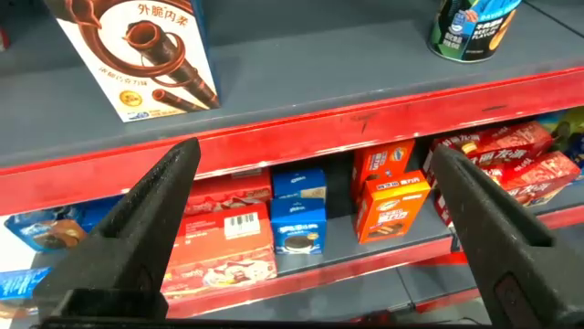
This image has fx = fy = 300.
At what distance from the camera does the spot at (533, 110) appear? 29.8 cm.
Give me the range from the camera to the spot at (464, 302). 99.7 cm.
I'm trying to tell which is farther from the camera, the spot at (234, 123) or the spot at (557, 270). The spot at (234, 123).
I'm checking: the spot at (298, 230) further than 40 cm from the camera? Yes.
